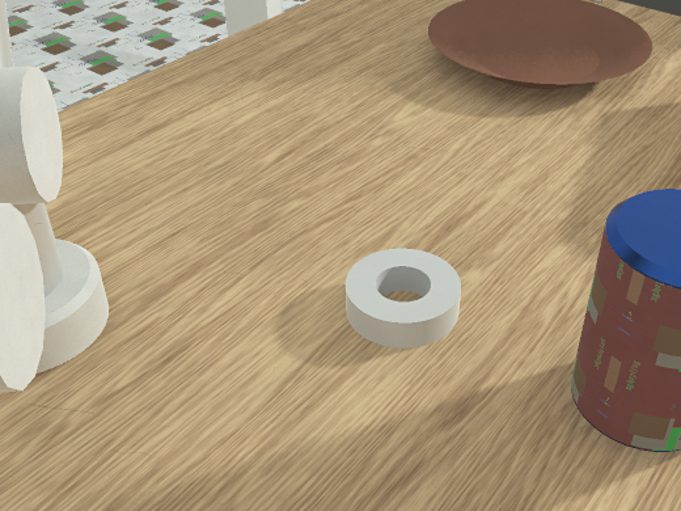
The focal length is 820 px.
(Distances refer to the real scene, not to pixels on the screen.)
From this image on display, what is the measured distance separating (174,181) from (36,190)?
0.683 ft

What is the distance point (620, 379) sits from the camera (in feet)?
1.219

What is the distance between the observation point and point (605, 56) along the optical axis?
2.405ft

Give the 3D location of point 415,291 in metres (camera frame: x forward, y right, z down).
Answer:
(0.489, 0.045, 0.022)

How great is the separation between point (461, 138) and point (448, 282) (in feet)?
0.657

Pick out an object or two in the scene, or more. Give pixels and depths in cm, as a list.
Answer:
- can (669, 316): 33.7 cm
- plate (540, 39): 76.9 cm

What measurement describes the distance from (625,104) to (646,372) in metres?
0.376

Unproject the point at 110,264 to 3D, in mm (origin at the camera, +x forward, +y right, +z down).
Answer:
(520, -142, 5)

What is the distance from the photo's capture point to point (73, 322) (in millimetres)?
441

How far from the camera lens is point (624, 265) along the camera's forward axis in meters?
0.343

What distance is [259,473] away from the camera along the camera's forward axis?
391 millimetres

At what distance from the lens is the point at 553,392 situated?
0.425 metres

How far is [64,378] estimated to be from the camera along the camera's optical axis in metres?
0.444

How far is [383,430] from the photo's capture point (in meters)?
0.409
